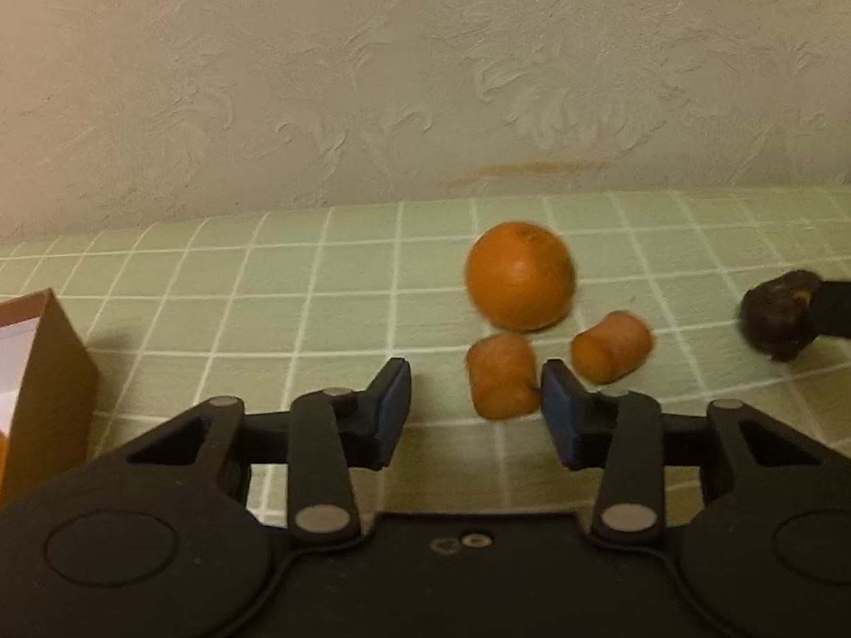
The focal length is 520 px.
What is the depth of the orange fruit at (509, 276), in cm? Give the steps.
Physical size ~ 4.0 cm
Edges: (465, 276), (575, 276)
Apparent size = 575 - 465 = 110 px
Depth = focal length * physical size / apparent size = 520 * 4.0 / 110 = 18.9 cm
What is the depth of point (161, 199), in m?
0.28
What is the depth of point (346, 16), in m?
0.24
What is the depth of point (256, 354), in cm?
18.8
